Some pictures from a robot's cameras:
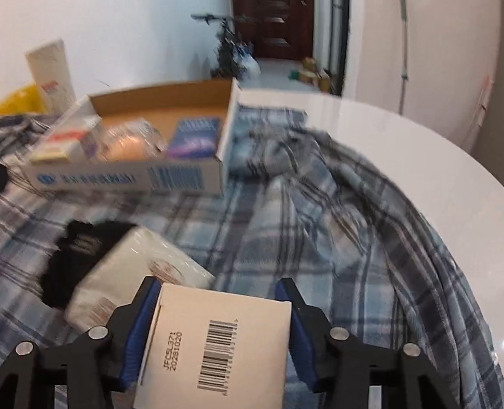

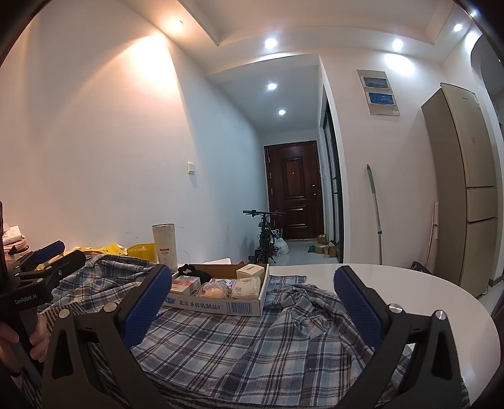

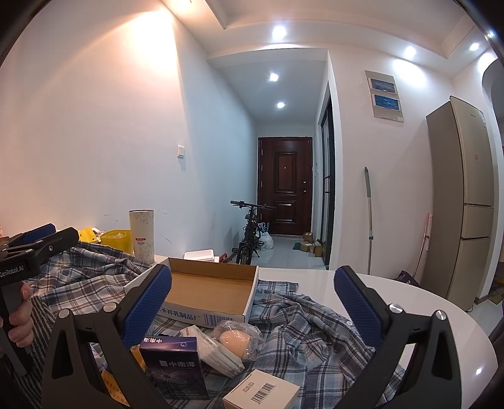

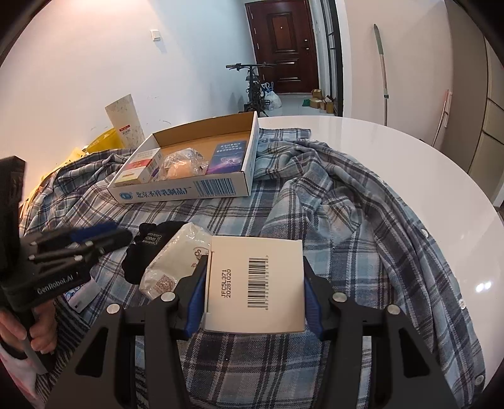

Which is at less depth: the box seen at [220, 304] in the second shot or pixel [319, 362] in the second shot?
The closer one is pixel [319, 362] in the second shot.
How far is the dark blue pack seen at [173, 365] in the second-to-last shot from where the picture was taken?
Around 11.5 centimeters.
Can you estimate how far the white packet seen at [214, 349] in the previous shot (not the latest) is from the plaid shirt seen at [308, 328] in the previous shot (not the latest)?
Looks like 16.7 centimeters.
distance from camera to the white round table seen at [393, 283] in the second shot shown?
The white round table seen at [393, 283] in the second shot shown sits about 36.2 centimeters away.
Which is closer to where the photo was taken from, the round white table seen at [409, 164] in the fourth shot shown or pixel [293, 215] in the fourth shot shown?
Pixel [293, 215] in the fourth shot shown, I think.
